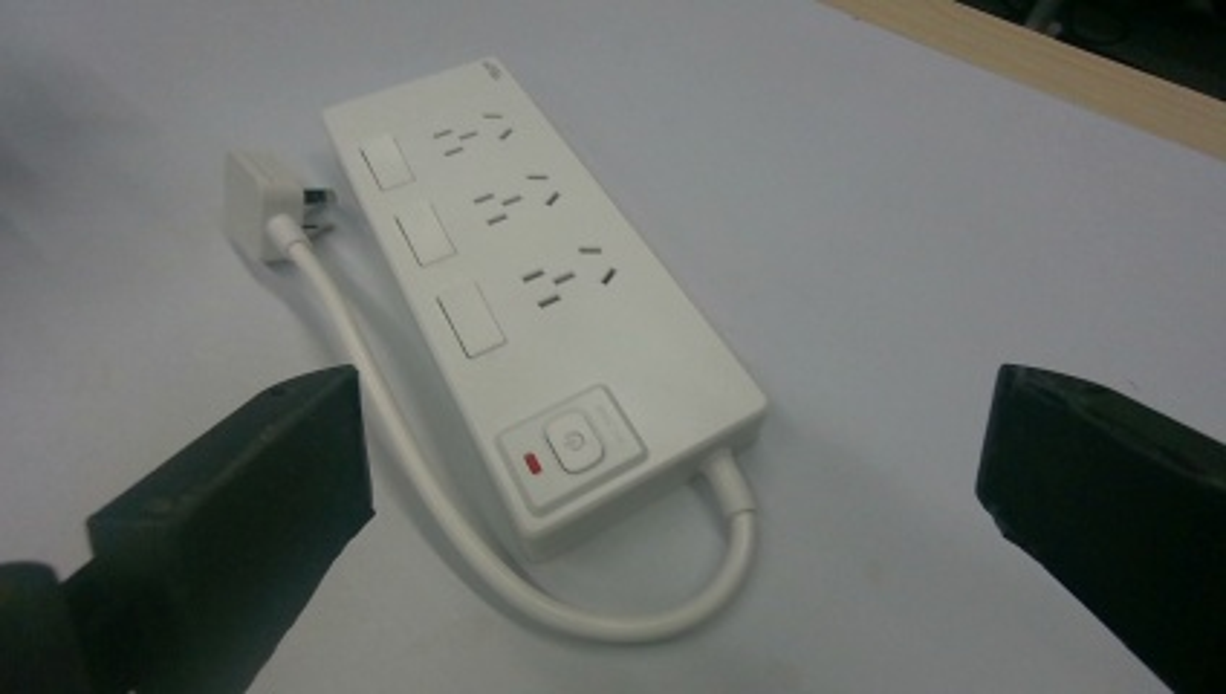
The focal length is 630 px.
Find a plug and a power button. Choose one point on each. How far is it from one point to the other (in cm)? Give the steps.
Plug: at (267, 192), depth ≈ 22.9 cm
Power button: at (573, 438), depth ≈ 18.7 cm
Difference in the image plane ≈ 14.2 cm
Depth difference = 22.9 - 18.7 = 4.2 cm
Distance = √(difference in the image plane² + depth difference²) = √(14.2² + 4.2²) = 14.8 cm
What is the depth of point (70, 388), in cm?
22.4
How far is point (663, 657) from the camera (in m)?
0.18
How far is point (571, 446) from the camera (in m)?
0.18
